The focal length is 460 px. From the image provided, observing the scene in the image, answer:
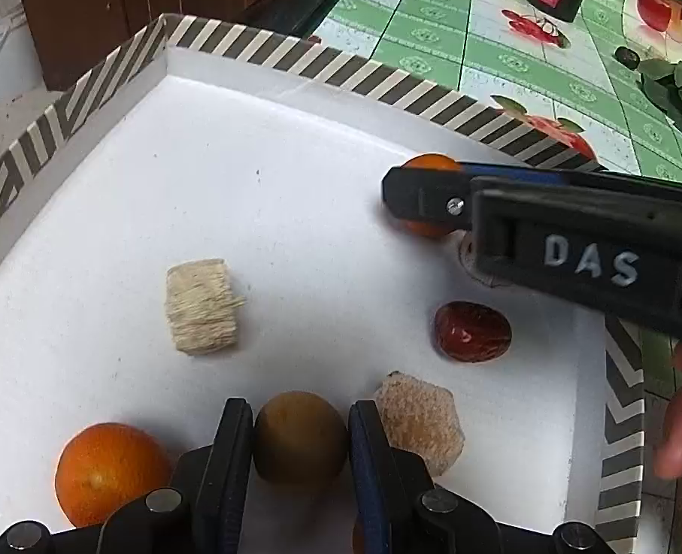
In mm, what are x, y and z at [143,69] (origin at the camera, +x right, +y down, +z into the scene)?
(-90, -99, 187)

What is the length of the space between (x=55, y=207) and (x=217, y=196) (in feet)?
0.22

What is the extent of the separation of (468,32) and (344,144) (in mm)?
208

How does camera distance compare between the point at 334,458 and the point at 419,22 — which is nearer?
the point at 334,458

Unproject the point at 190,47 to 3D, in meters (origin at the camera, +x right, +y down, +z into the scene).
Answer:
(-0.070, -0.112, 0.196)

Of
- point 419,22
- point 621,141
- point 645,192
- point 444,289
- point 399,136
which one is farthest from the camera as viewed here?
point 419,22

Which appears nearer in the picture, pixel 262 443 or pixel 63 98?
pixel 262 443

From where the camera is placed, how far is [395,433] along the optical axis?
0.12m

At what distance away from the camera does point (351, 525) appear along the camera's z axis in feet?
0.39

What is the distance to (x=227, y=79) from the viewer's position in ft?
0.68

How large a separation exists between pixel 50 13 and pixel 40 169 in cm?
148.6

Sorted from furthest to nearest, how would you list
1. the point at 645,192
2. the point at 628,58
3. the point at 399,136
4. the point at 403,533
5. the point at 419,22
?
the point at 628,58, the point at 419,22, the point at 399,136, the point at 645,192, the point at 403,533

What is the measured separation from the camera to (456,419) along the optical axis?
4.88 inches

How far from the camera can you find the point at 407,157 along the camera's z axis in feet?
0.68

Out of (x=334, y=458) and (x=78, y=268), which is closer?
(x=334, y=458)

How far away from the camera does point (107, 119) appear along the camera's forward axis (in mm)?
175

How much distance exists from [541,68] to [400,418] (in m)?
0.31

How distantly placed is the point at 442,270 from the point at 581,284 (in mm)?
99

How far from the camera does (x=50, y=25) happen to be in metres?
1.13

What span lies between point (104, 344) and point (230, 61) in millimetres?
143

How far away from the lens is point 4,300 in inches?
5.16

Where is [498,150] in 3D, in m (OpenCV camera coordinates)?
(0.072, -0.058, 0.199)

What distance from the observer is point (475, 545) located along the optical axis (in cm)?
6.5
